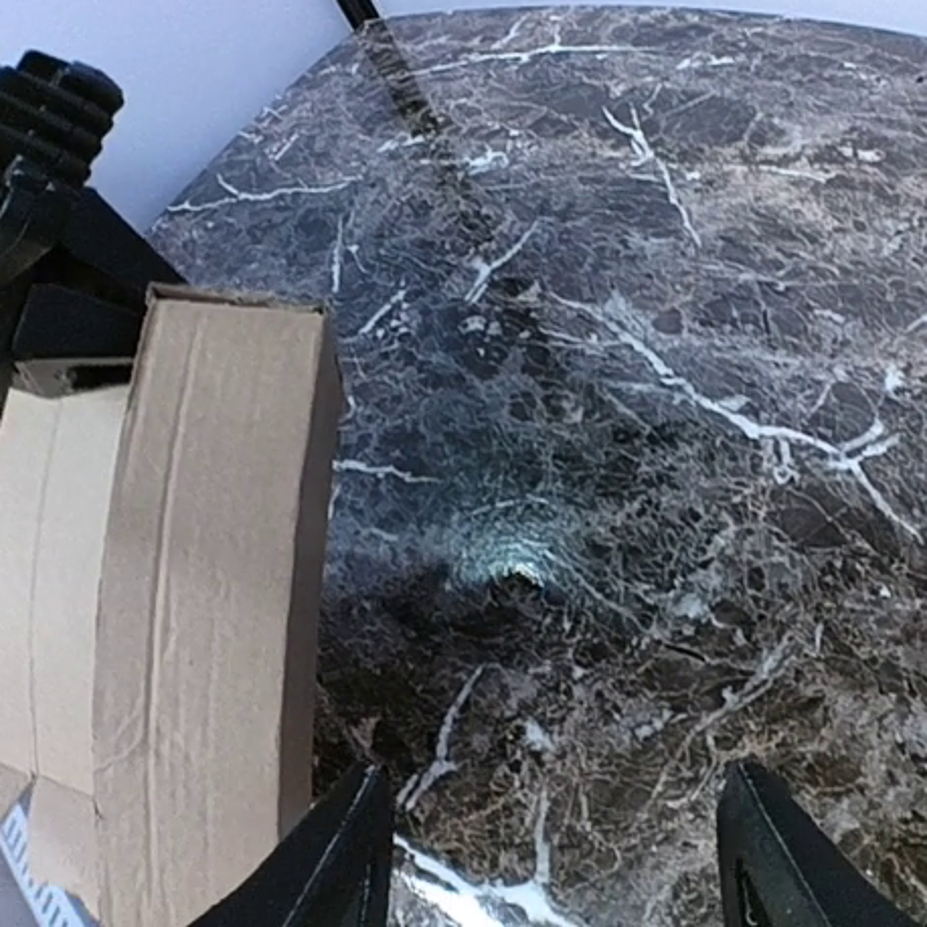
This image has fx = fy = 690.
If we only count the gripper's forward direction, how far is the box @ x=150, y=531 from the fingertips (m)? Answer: 0.061 m.
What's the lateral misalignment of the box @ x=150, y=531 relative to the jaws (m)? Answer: 0.098 m to the left.
